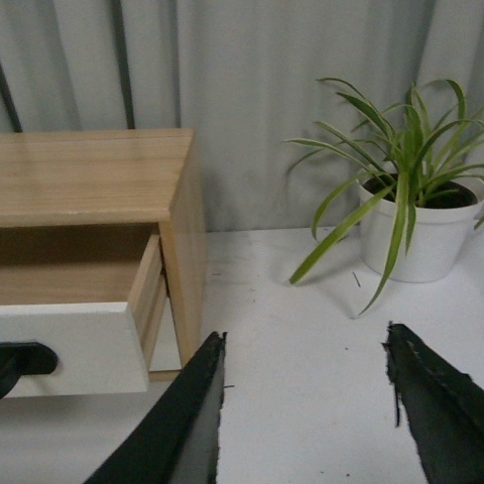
(1) Robot hand: nearer to the drawer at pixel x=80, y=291 or to the handle?
Solution: the handle
